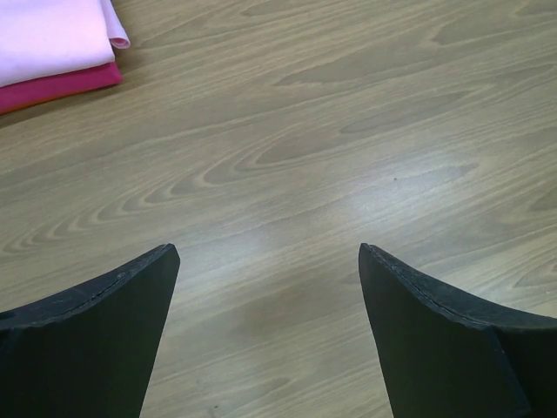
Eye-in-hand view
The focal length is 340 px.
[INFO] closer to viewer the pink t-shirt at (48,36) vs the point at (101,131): The pink t-shirt at (48,36)
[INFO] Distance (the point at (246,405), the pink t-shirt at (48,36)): 14.7 in
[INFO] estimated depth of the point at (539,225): 13.9 in
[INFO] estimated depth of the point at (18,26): 11.3 in
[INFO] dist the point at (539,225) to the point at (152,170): 16.0 in
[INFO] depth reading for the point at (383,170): 14.1 in
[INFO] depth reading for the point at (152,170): 13.7 in
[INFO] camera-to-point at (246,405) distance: 12.5 in
